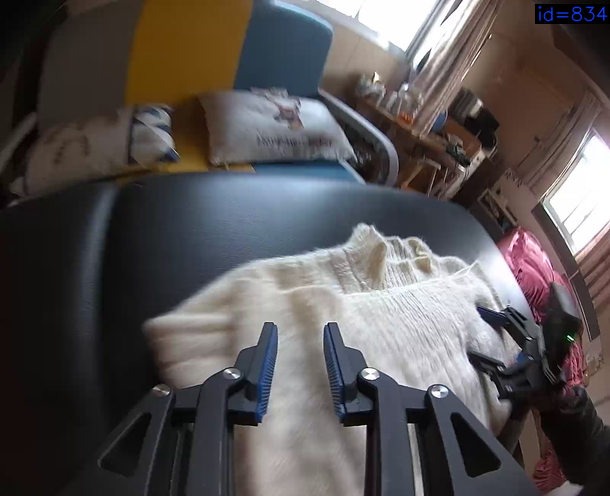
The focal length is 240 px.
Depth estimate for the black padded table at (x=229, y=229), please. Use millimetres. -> 209 millimeters
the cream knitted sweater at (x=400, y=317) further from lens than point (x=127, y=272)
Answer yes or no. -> yes
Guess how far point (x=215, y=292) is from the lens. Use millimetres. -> 156 millimeters
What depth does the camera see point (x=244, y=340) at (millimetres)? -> 131 millimeters
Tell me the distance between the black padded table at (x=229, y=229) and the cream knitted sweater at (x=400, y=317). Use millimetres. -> 172 millimeters
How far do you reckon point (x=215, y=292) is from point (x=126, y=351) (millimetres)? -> 80 millimeters
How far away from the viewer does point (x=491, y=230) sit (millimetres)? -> 1874 millimeters
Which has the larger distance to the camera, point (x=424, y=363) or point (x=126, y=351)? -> point (x=424, y=363)
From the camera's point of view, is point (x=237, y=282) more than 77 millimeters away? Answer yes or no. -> yes
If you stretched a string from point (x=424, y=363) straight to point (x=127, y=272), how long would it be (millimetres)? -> 248 millimeters
